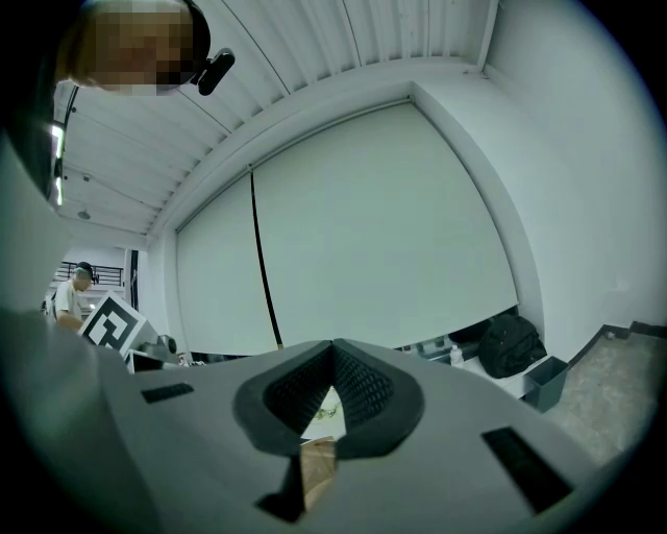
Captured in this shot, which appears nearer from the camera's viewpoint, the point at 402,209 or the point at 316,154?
the point at 402,209

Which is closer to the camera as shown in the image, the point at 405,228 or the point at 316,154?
the point at 405,228

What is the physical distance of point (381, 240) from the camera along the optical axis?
0.992m

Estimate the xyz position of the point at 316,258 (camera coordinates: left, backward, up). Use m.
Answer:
(0.121, -1.122, 0.038)

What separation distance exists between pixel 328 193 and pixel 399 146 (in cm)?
68.4

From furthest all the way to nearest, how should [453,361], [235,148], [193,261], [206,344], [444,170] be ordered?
1. [193,261]
2. [206,344]
3. [235,148]
4. [444,170]
5. [453,361]

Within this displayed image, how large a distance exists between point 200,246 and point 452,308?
2557 millimetres

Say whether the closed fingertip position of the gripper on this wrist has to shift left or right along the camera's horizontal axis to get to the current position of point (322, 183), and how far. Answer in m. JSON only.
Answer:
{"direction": "left", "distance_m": 0.078}

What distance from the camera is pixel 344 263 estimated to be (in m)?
1.056

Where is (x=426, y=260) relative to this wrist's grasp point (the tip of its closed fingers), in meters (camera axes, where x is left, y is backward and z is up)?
(-0.589, -0.787, 0.073)

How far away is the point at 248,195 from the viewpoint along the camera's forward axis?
1416mm

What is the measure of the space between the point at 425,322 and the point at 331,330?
0.613 meters

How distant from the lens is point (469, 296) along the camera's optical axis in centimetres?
78.5

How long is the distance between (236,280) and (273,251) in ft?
1.668

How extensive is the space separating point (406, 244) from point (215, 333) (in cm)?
201.3

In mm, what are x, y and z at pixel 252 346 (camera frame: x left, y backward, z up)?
(718, -1219, -745)

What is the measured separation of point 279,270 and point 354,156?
3.587 ft

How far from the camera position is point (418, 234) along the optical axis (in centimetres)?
92.4

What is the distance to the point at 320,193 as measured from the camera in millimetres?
1169

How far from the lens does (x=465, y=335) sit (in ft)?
3.219

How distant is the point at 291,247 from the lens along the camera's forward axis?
119.8 cm

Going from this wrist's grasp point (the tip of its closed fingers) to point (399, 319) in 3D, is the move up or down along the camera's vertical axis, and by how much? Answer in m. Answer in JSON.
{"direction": "down", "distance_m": 0.298}

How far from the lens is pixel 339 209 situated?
1.107m

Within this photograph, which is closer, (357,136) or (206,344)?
(357,136)

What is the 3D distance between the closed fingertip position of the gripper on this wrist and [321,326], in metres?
1.032

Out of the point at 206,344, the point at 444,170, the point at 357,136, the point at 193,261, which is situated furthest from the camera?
the point at 193,261

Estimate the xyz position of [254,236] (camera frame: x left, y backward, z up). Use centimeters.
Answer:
(70.9, -132.8, 24.6)
